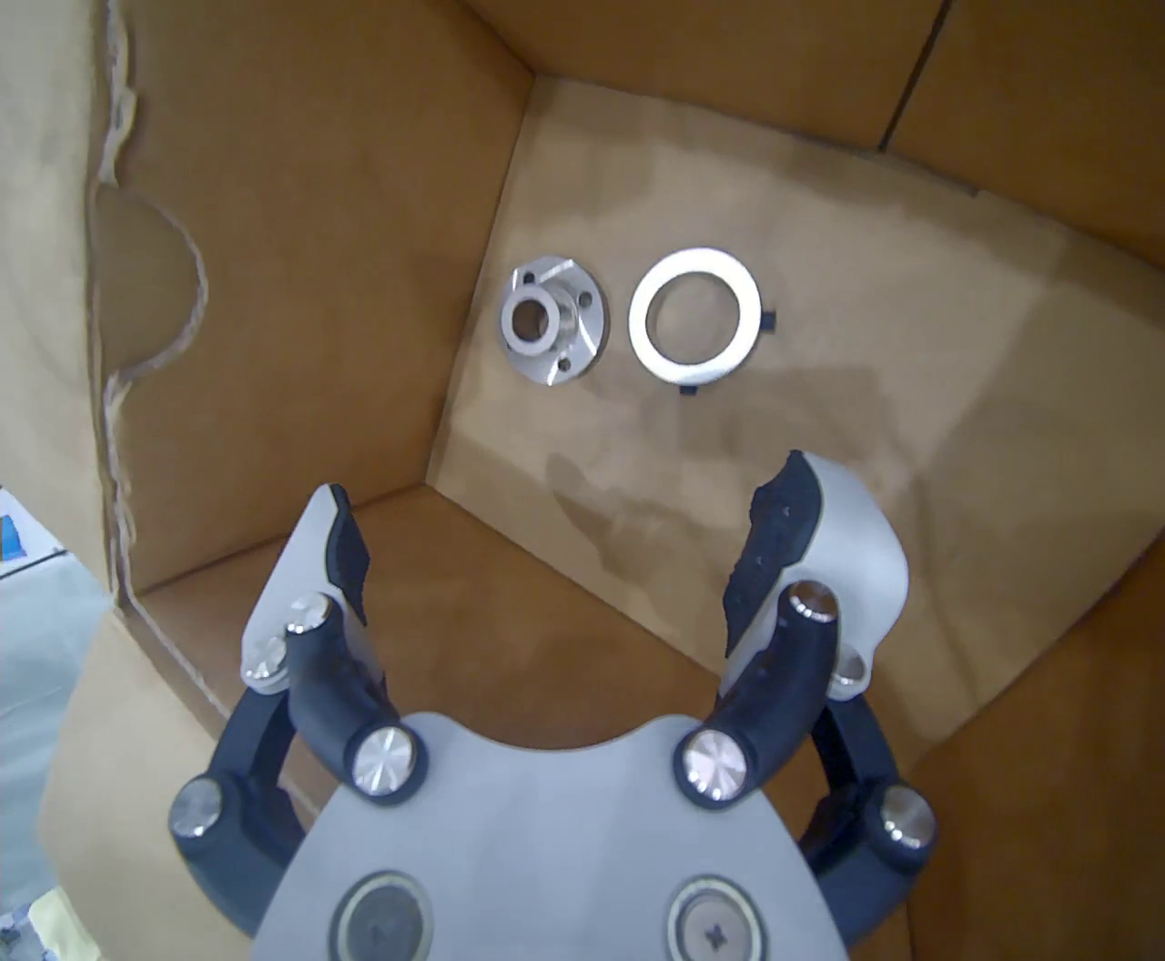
What is the distance between the camera and the metal flanged hub at pixel (552, 318) in metres? Round it. 0.18
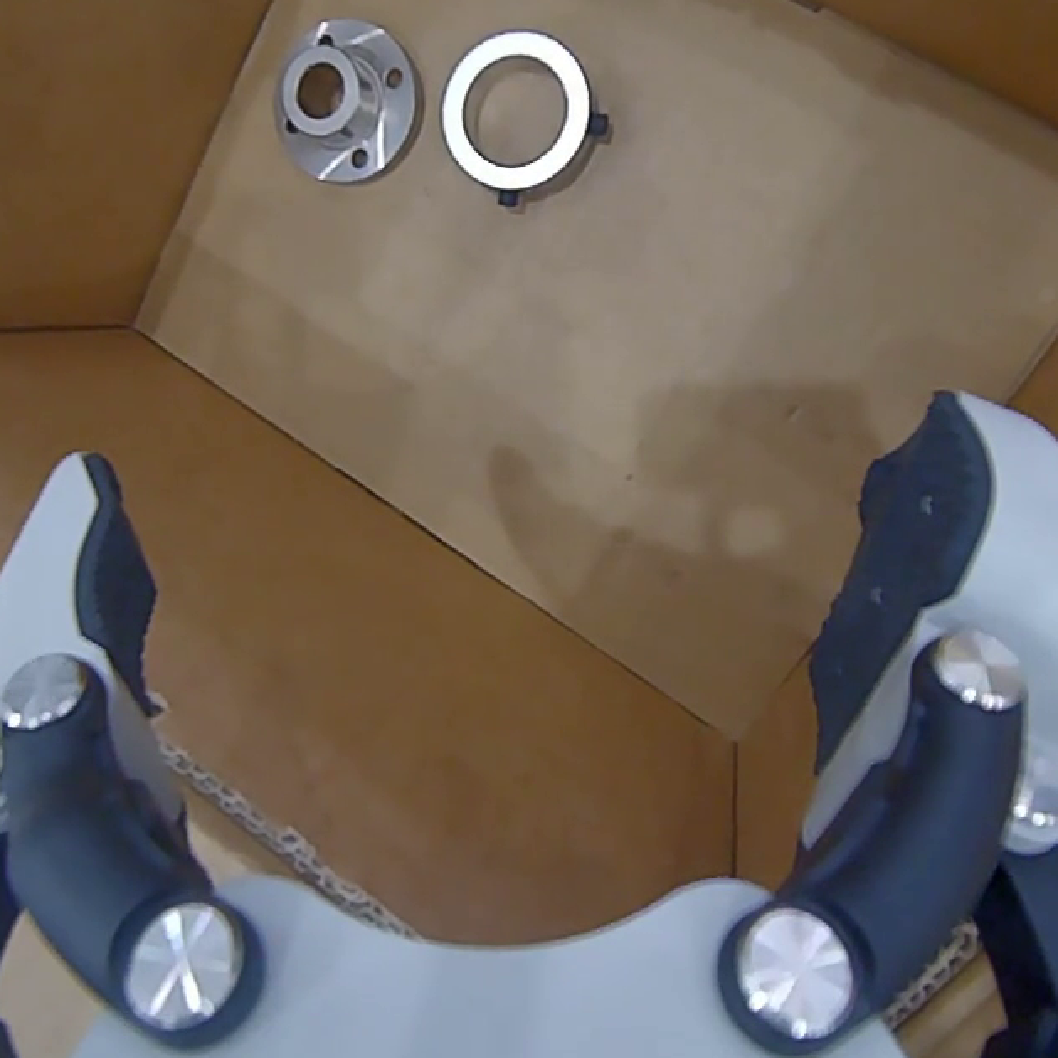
What is the distance between the camera and the metal flanged hub at pixel (343, 98) in metres? Round it. 0.29
